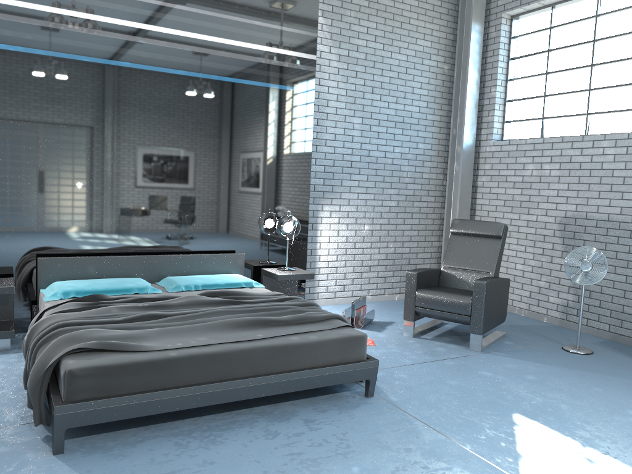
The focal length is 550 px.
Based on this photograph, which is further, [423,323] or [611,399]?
[423,323]

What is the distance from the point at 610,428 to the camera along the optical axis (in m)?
3.29

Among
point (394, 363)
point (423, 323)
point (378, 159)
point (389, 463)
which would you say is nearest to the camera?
point (389, 463)

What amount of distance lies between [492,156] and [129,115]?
4.19 m

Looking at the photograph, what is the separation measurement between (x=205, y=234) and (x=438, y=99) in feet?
11.2

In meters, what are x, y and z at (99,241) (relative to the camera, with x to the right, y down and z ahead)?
(-1.93, 0.04, 4.86)

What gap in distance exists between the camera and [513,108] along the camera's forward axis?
6.60 metres

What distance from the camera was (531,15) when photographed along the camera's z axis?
20.9ft

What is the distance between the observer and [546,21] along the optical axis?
20.3ft

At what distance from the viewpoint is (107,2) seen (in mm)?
4688

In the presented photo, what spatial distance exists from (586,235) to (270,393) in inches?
156

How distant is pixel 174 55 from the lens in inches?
197

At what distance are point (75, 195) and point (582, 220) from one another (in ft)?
16.0

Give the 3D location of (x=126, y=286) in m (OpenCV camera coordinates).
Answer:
(-1.53, 0.40, 4.43)

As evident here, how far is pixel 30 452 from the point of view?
2.68 m

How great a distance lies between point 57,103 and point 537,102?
5.04 metres

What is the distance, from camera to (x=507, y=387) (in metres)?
3.89

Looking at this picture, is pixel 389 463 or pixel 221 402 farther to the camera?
pixel 221 402

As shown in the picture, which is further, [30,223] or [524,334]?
[524,334]

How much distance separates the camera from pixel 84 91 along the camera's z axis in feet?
15.3

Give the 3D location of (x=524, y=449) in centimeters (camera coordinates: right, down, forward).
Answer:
(113, 115, 297)

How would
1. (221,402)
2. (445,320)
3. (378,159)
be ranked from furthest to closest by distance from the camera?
1. (378,159)
2. (445,320)
3. (221,402)

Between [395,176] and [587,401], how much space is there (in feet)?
11.6
